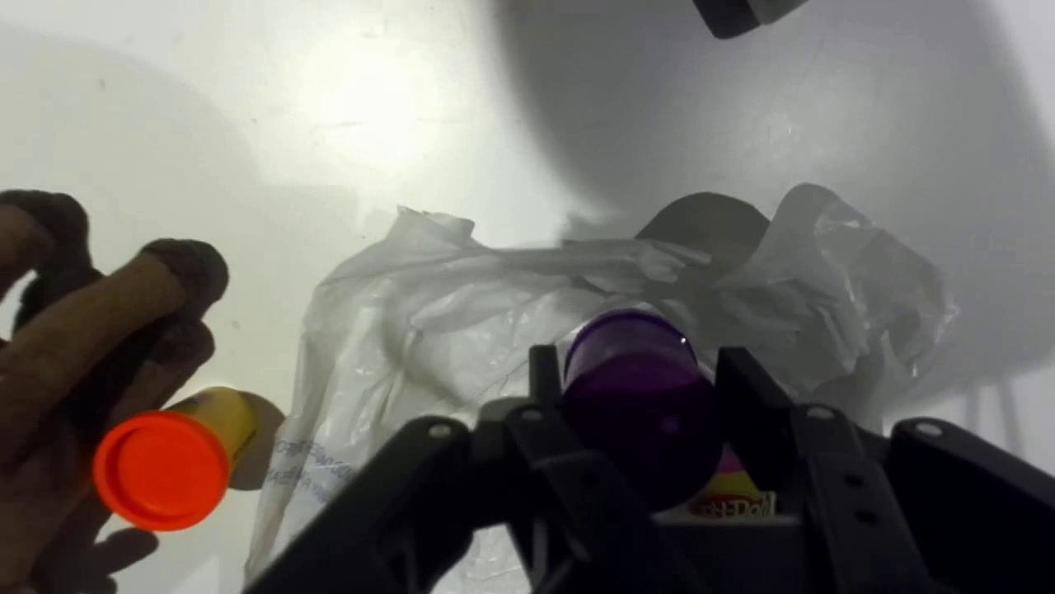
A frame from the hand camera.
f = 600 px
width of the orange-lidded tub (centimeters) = 5
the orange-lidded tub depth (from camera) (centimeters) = 25
